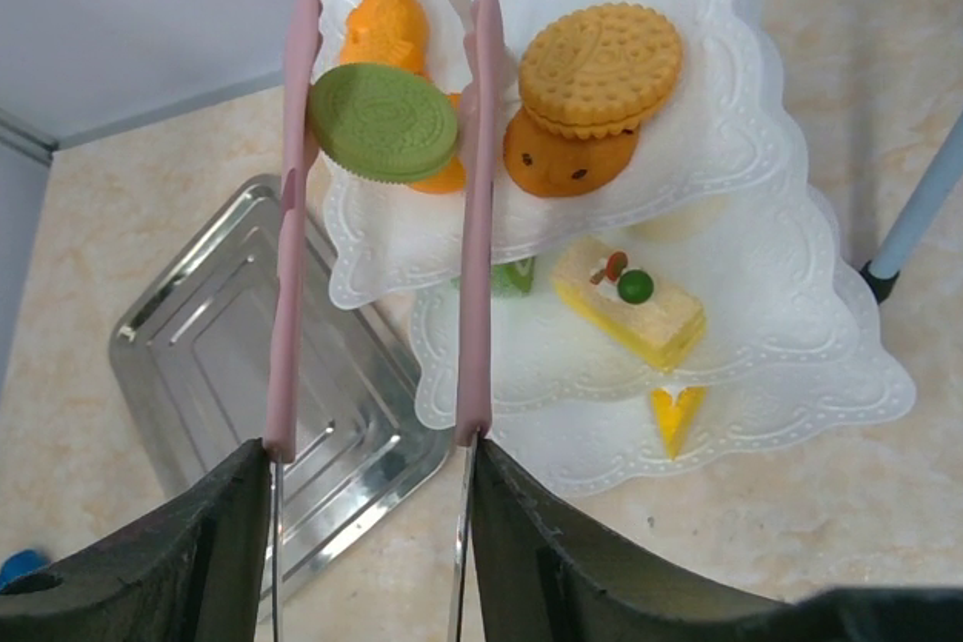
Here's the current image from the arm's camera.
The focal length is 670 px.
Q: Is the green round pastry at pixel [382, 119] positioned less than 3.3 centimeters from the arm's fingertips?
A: no
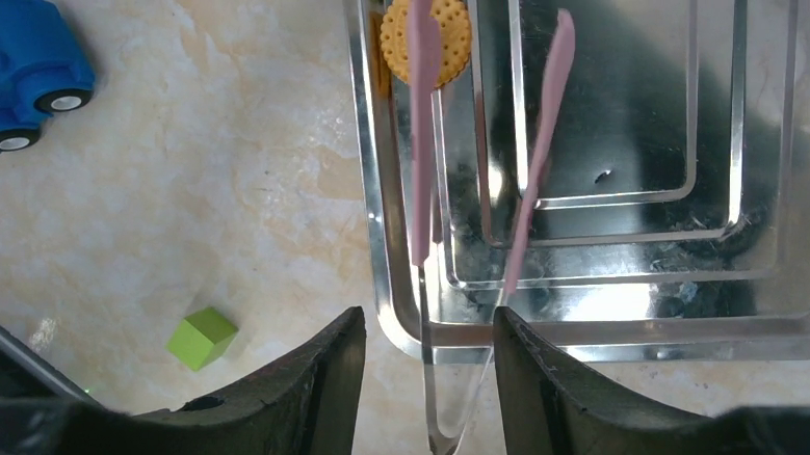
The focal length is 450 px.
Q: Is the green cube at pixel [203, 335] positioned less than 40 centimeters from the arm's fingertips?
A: yes
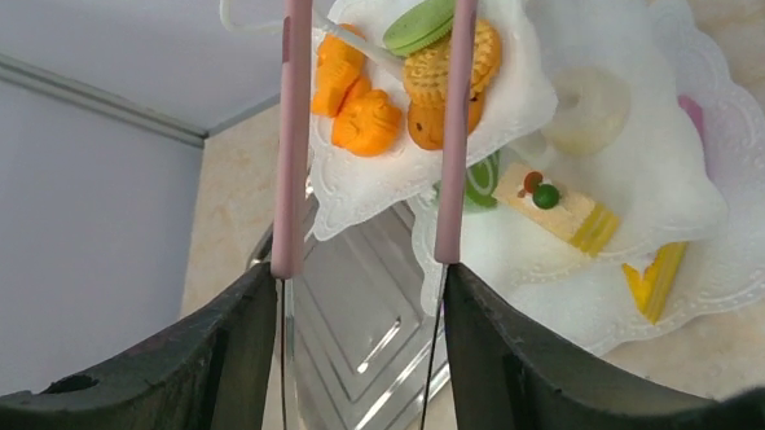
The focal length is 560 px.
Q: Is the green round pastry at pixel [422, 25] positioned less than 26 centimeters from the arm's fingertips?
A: yes
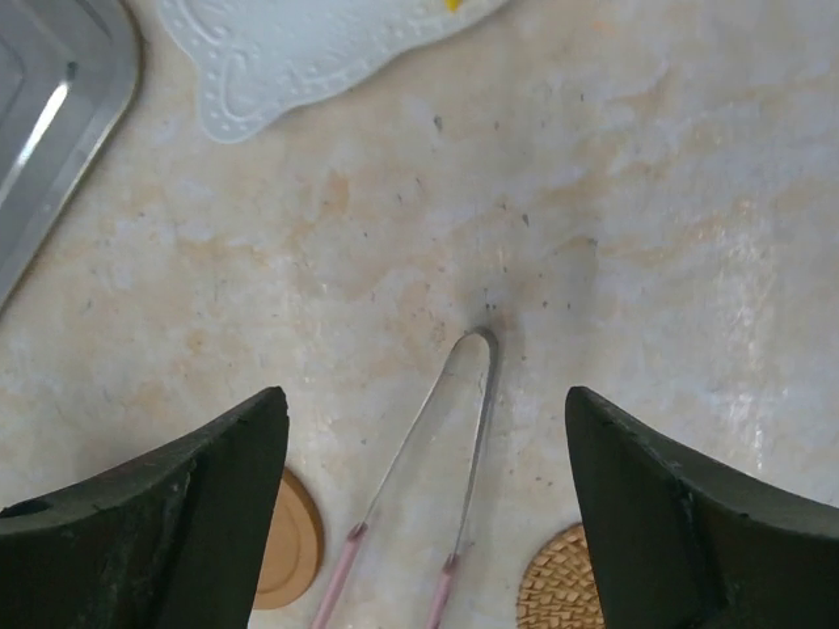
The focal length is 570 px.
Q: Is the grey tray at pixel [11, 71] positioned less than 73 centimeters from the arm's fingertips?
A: yes
